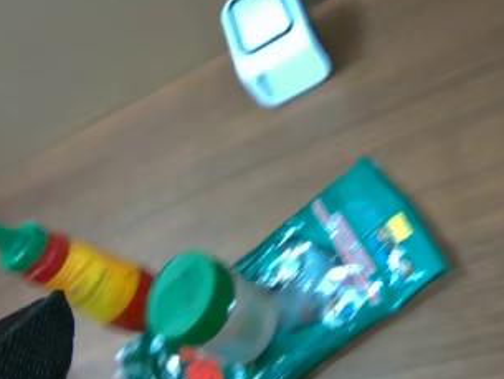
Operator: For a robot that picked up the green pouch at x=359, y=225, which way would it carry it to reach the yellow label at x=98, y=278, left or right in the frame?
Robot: left
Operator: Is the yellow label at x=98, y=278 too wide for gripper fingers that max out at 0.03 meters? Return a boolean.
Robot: True
